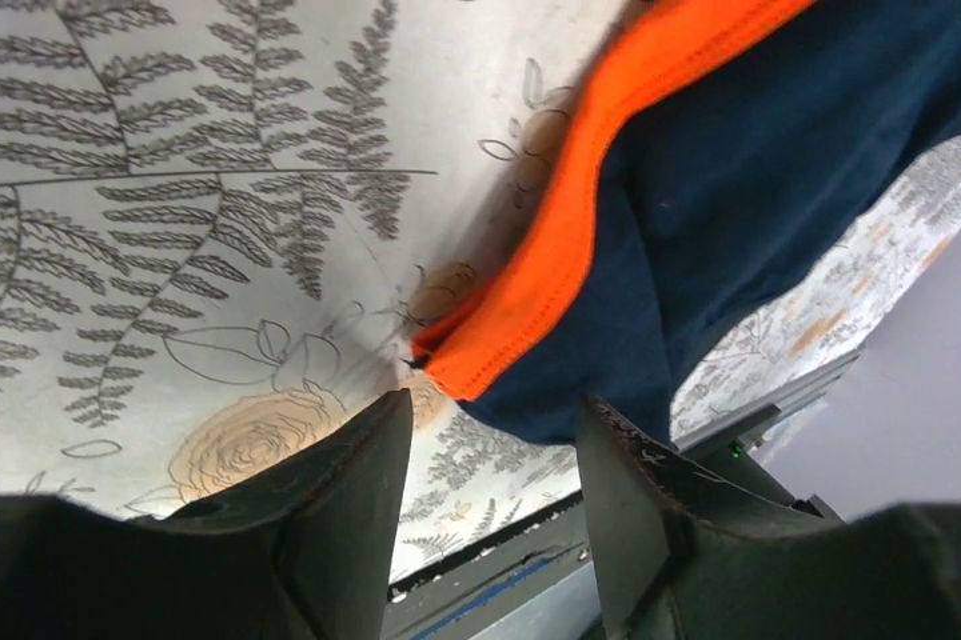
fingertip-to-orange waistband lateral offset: 0.04 m right
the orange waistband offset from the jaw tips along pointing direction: 0.04 m
